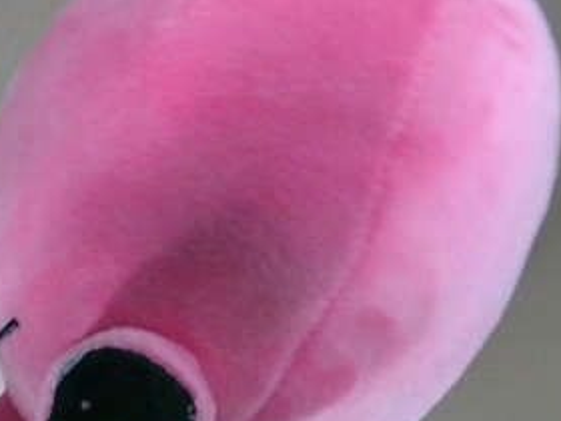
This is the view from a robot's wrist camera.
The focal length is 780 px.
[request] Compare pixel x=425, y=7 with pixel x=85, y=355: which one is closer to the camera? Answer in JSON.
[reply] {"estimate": "pixel x=85, y=355"}
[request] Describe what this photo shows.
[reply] A rounded, fuzzy pink object that looks like a plush toy fills most of the view. A dark, rounded patch with a pink rim sits at the bottom edge, and a seam runs down the pink fabric. The background is plain and greyish.
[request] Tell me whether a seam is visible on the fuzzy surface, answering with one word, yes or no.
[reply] Yes
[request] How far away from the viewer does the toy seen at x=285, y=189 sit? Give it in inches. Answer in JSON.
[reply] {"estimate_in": 6.2}
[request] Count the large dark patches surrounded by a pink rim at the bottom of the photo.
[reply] There is one dark patch with a pink rim.
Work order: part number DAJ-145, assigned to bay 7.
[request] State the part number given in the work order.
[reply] The part number is DAJ-145.
